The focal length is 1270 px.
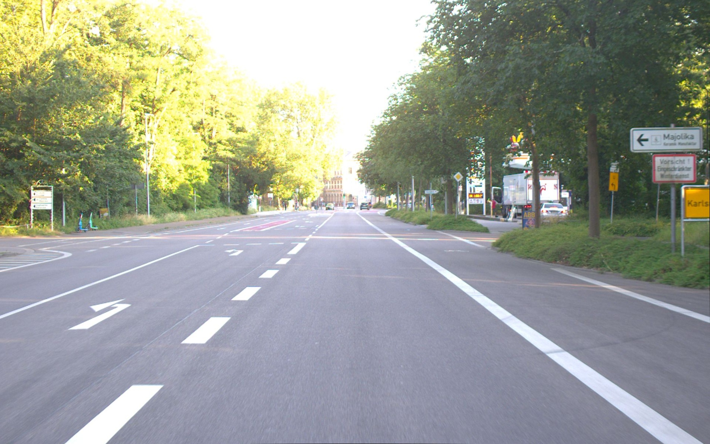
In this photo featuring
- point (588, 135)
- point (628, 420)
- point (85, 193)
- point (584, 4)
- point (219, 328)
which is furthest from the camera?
point (85, 193)

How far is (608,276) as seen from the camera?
27477 millimetres

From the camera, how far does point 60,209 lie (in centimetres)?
7136

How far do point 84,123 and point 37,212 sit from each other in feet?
19.8

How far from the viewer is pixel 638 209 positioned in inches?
2856

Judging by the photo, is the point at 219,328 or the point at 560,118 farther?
the point at 560,118

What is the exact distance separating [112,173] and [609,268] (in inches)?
1918

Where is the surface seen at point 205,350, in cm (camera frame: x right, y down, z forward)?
(-151, 136, 1302)

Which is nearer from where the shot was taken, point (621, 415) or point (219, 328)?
point (621, 415)

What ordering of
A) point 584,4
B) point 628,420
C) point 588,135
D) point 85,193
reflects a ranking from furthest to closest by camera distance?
point 85,193
point 588,135
point 584,4
point 628,420

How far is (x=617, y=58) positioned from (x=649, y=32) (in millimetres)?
2586

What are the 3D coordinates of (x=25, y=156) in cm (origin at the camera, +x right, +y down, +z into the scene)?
(-1865, -347, 7229)

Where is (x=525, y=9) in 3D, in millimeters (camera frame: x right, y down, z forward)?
(3911, -4681, 28675)

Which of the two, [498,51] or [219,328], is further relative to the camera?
[498,51]

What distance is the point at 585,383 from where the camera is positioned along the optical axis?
10947 millimetres

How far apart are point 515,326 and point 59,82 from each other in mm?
58117

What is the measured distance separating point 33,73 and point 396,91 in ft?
67.5

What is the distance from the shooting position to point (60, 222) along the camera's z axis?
68.6 meters

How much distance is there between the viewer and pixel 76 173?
68.8 meters

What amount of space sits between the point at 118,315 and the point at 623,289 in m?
10.2

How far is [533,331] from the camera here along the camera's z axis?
50.9 feet

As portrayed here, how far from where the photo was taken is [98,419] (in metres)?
8.93

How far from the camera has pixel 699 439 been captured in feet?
27.7
